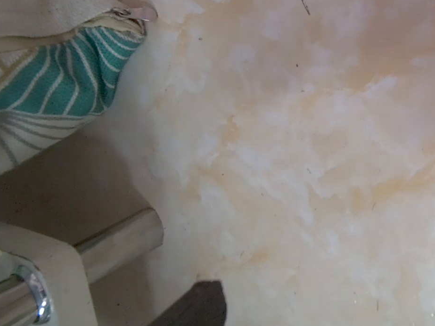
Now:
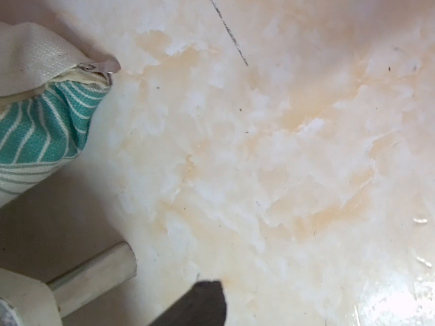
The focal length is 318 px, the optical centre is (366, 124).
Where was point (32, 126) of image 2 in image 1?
[60, 74]
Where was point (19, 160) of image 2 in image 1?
[45, 110]
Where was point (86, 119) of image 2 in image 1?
[116, 72]
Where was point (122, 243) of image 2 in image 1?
[149, 210]
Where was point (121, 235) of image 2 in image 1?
[148, 201]
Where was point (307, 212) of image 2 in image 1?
[366, 182]
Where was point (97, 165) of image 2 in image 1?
[124, 124]
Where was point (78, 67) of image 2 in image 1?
[112, 11]
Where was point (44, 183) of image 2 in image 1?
[67, 140]
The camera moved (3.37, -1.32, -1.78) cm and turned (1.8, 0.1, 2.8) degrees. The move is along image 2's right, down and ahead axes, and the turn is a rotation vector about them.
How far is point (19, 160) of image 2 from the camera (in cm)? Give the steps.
In image 1: (45, 110)
Lens distortion: small
Corrected for the turn = (45, 110) rotated by (-1.8, -0.1, -2.8) degrees = (44, 136)
Disparity in x = 44 - 19 = 25 px
Pixels from centre = 44 - 366 = -322 px
Depth = (focal length * move right - pixels from centre * move ahead) / disparity = (318 * 3.37 - (-322) * (-1.78)) / 25 = (1071.66 - 573.16) / 25 = 498.5 / 25 = 19.9 cm
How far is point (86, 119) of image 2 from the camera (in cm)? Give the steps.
In image 1: (116, 72)
Lens distortion: small
Corrected for the turn = (116, 72) rotated by (-1.8, -0.1, -2.8) degrees = (114, 94)
Disparity in x = 114 - 86 = 28 px
Pixels from centre = 114 - 366 = -252 px
Depth = (focal length * move right - pixels from centre * move ahead) / disparity = (318 * 3.37 - (-252) * (-1.78)) / 28 = (1071.66 - 448.56) / 28 = 623.1 / 28 = 22.3 cm
